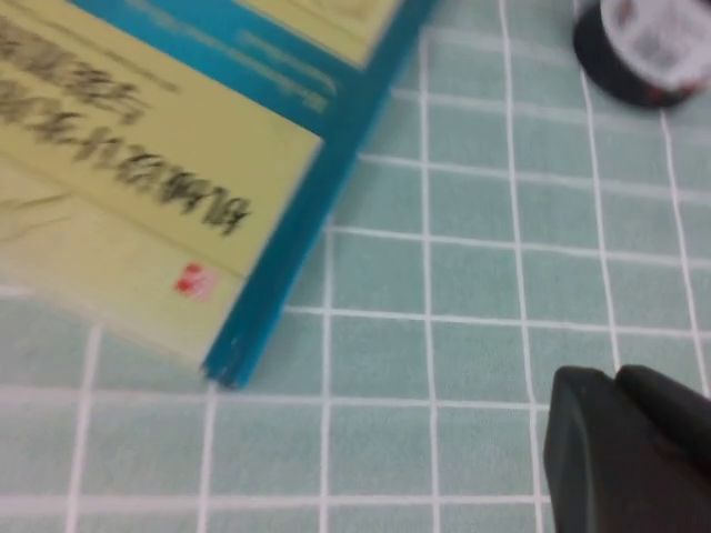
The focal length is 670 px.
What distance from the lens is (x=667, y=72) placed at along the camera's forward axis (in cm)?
35.5

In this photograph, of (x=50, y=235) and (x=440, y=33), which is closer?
(x=50, y=235)

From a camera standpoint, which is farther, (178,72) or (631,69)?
(631,69)

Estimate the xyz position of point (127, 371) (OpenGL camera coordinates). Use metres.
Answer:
(-0.090, -0.039, -0.276)

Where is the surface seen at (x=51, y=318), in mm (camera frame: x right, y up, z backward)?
(-120, -17, -275)

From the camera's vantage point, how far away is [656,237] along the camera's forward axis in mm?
351

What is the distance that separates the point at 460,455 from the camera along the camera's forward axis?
0.295 metres

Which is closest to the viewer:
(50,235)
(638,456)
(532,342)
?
(638,456)

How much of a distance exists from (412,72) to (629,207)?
13.3 centimetres

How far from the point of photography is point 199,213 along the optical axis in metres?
0.277

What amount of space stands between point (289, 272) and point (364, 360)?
5.3 centimetres

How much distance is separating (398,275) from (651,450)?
23.2 centimetres

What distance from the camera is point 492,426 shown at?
0.989 ft

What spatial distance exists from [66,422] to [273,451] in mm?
82

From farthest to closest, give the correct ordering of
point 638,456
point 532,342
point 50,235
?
point 532,342
point 50,235
point 638,456

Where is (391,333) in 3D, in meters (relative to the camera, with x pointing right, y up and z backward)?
(0.020, -0.027, -0.305)

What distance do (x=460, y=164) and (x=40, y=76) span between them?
19.5cm

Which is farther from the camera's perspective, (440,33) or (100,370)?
(440,33)

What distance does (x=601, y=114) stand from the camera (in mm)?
370

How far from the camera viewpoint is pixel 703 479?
0.253ft

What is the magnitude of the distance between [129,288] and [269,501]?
10.2 centimetres

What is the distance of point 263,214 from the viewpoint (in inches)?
11.16

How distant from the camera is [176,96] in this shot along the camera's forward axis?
0.290 m
